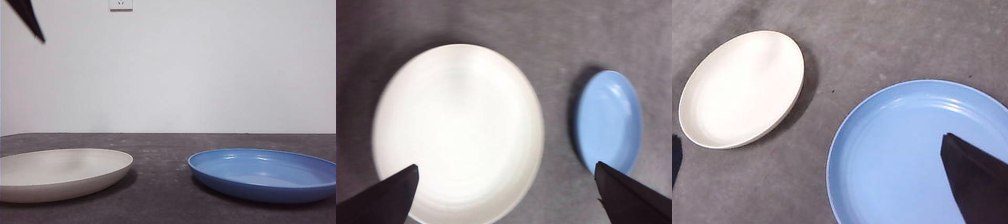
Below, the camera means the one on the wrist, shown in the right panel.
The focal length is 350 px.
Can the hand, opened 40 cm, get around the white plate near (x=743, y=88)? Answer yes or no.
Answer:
Yes.
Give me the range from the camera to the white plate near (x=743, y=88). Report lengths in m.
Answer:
0.529 m.
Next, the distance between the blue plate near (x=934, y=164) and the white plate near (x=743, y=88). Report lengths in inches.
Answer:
11.4 in.
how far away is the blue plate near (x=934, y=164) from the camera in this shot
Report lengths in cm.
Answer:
36.2 cm.
